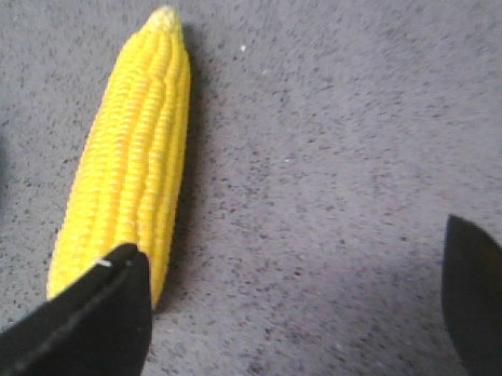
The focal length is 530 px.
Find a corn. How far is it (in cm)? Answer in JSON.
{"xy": [125, 188], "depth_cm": 24.3}
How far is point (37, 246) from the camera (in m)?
0.282
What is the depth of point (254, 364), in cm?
24.5
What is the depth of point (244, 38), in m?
0.345
